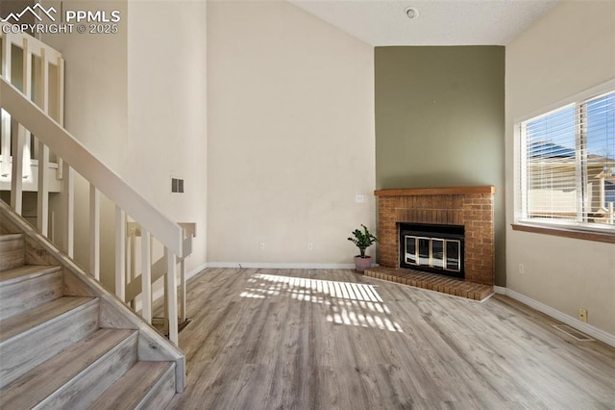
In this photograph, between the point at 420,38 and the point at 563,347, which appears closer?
the point at 563,347

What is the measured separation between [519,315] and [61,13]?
18.3 ft

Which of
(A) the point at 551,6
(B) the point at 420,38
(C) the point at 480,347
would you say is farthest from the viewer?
(B) the point at 420,38

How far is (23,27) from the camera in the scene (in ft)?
9.68

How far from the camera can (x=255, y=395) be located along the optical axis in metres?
1.70

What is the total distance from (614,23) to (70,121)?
4934 mm

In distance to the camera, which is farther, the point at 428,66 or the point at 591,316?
the point at 428,66

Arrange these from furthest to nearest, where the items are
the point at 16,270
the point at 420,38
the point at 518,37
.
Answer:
1. the point at 420,38
2. the point at 518,37
3. the point at 16,270

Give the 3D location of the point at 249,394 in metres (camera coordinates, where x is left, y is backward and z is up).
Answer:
(0.35, -1.71, -1.13)

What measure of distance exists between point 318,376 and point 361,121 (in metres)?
4.13

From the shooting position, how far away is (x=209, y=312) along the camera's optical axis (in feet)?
9.78

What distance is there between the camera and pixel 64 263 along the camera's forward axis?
1715 mm

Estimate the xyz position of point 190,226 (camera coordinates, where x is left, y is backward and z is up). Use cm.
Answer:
(120, -292, -22)

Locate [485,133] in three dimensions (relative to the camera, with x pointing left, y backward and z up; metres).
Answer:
(-2.55, -4.08, 1.03)

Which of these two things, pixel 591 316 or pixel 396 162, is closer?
pixel 591 316

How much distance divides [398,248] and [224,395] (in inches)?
142

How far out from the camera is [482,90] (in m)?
4.11

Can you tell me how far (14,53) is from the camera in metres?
3.69

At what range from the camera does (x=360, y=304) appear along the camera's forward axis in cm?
324

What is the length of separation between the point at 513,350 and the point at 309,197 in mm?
3453

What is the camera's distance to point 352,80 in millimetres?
4980

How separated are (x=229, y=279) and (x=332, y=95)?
11.6 ft

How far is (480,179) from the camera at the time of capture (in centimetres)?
410
